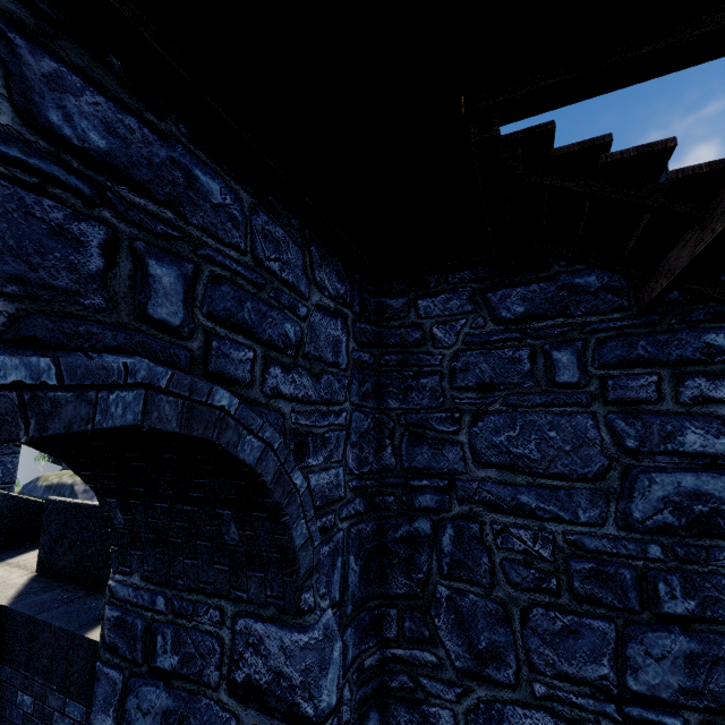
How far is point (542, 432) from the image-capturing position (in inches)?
140

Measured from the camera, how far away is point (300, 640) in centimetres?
255

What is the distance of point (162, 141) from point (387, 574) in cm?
417

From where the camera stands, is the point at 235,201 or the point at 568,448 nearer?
the point at 235,201

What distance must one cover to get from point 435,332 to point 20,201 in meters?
3.52

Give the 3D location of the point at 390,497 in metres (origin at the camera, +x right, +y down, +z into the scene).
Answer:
(0.31, 1.49, 4.00)

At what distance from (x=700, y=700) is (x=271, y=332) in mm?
4368

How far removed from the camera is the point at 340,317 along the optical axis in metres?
3.69

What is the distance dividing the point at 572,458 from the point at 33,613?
5805 mm

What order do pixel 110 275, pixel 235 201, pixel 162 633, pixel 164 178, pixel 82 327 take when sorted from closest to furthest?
pixel 82 327 → pixel 110 275 → pixel 164 178 → pixel 235 201 → pixel 162 633

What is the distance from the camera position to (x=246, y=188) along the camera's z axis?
2.51 m

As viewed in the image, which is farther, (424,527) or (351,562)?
(424,527)

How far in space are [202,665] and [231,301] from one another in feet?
9.31

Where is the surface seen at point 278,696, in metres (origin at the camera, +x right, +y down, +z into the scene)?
(-0.59, 2.34, 2.54)

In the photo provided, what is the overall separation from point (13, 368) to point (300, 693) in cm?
269

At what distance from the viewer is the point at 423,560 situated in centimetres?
383

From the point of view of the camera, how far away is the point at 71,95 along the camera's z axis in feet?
5.02

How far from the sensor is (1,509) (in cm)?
593

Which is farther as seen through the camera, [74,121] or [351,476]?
[351,476]

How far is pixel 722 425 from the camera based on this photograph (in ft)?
9.92

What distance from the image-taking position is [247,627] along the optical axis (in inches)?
107

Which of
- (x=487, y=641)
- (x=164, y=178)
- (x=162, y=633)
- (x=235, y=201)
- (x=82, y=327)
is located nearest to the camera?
(x=82, y=327)

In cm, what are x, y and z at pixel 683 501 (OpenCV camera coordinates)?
(270, 117, 305)
